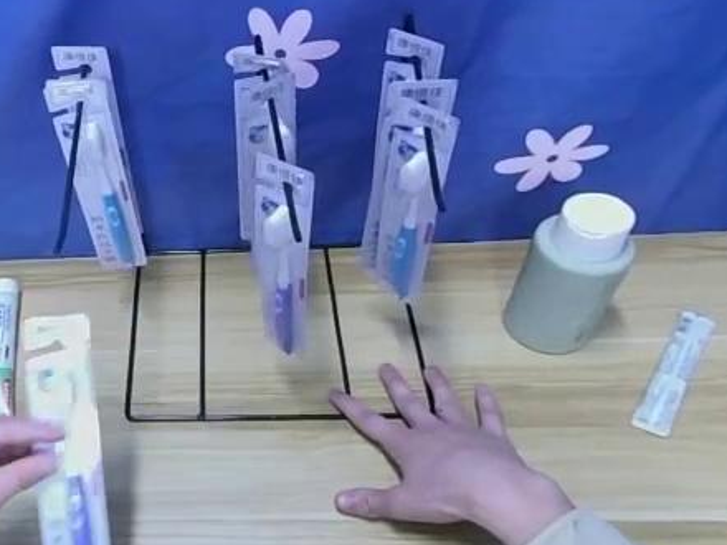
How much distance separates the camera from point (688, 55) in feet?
2.22

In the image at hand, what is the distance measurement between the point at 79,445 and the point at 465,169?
444 millimetres

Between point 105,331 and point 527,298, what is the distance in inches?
14.52

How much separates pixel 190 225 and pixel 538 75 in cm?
33.5

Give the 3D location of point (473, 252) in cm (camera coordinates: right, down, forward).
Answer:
(10.1, -2.2, 81.1)

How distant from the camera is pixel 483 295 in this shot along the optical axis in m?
0.78

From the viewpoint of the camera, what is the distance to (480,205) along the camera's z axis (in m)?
0.79

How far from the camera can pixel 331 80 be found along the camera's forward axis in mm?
627

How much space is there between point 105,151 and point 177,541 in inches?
12.98

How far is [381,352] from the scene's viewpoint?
719 mm

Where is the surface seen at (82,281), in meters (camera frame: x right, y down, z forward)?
(-0.276, 0.012, 0.746)

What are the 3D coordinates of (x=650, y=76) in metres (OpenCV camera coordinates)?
(0.214, -0.170, 0.688)

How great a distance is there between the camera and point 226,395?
66.9 centimetres

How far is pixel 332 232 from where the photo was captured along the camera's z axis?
786 mm

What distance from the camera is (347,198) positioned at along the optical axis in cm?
74.4

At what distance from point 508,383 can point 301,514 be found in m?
0.22

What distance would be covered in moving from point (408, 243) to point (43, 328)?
0.27 meters

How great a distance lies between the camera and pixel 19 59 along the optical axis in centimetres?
53.3
